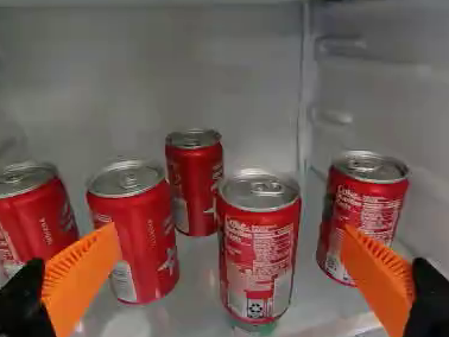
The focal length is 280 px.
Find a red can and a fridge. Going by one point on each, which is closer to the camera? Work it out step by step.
Red can: pixel (128, 194), depth: about 18.5 cm
Fridge: pixel (68, 18), depth: about 30.6 cm
Comparison: 18.5 < 30.6
Closer to the camera: red can
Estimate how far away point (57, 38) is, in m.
0.310
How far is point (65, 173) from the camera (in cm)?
36.7
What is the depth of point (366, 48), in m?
0.296
